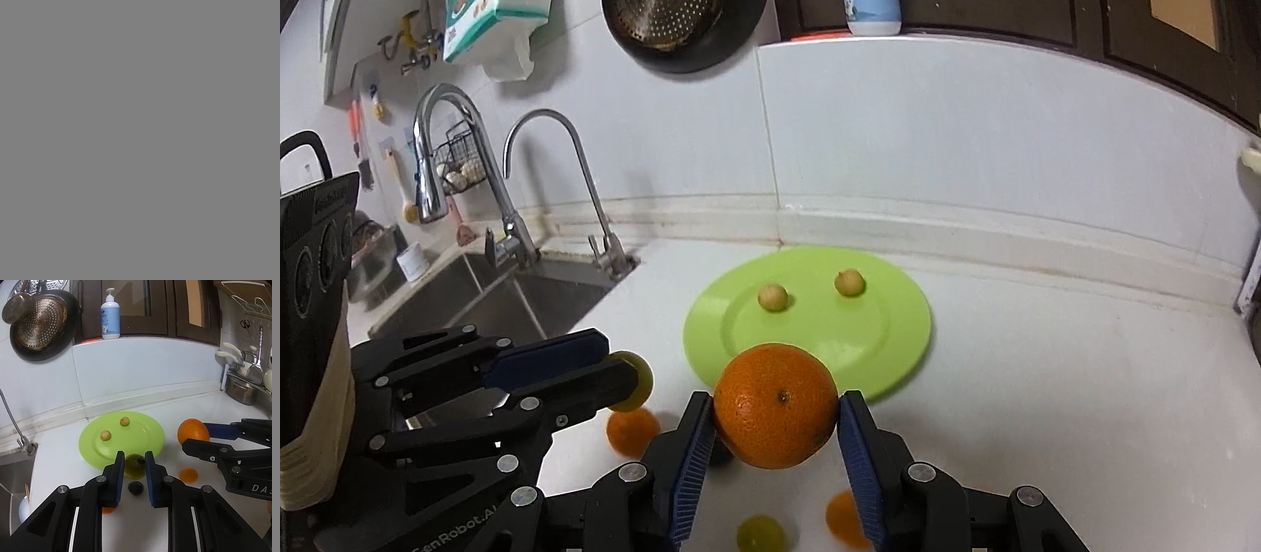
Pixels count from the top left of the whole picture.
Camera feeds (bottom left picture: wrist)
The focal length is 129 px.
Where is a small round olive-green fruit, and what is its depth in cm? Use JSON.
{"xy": [134, 467], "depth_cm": 11.6}
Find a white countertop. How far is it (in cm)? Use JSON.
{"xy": [188, 409], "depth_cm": 44.7}
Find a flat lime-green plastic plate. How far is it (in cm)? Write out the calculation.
Pixel: (151, 439)
Edges: (78, 447), (162, 427)
Apparent size = √((162 − 78)² + (447 − 427)²) = 86 px
Physical size ≈ 22.1 cm
Distance = focal length × physical size / apparent size = 129 × 22.1 / 86 = 33.1 cm
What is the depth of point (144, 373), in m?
0.427
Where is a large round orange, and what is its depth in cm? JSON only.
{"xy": [192, 431], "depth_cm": 12.2}
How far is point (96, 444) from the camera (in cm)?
31.4
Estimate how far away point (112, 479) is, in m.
0.081
